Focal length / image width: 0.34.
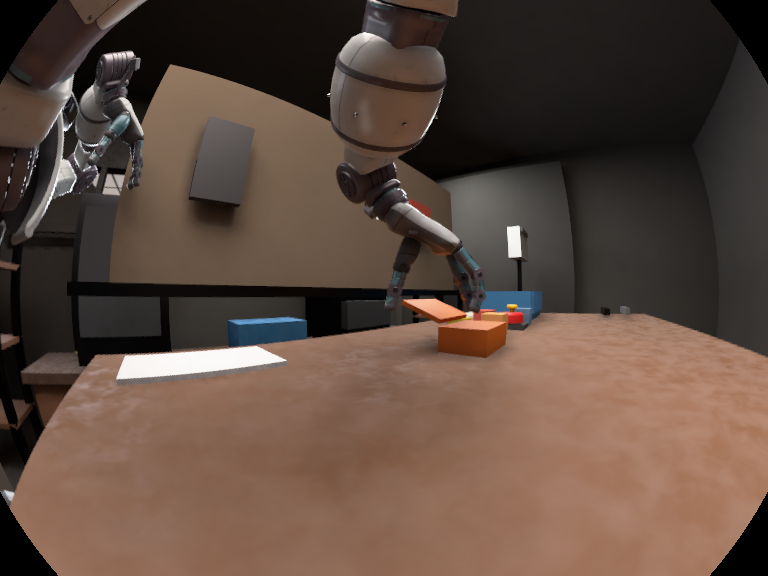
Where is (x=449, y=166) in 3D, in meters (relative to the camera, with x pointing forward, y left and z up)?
(3.272, -0.903, 1.675)

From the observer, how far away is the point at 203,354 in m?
0.358

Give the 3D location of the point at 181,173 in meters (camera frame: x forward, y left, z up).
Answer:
(0.508, 0.544, 0.307)

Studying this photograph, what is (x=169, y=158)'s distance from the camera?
0.473m

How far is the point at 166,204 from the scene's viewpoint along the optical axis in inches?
19.18

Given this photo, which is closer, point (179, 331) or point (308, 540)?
point (308, 540)

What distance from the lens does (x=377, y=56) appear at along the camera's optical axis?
7.57 inches

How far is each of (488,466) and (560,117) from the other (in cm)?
298.4

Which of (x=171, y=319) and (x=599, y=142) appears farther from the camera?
(x=599, y=142)

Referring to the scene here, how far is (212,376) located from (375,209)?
35.3cm

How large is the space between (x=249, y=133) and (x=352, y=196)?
489 mm

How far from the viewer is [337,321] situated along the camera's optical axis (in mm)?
1853

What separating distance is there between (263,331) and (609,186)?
363.1 centimetres

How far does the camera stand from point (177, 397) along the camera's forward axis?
0.663ft

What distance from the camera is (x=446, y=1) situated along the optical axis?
0.138m

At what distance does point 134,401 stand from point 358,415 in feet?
0.789

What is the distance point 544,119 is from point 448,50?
51.23 inches

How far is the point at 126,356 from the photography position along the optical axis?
0.866 feet

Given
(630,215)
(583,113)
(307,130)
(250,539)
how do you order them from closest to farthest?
(250,539) < (307,130) < (583,113) < (630,215)

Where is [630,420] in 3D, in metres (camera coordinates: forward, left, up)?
(0.137, -0.220, -0.118)

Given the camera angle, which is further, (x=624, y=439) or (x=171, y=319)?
(x=171, y=319)

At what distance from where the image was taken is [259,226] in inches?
27.86

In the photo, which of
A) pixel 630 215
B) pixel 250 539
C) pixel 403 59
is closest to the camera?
pixel 250 539
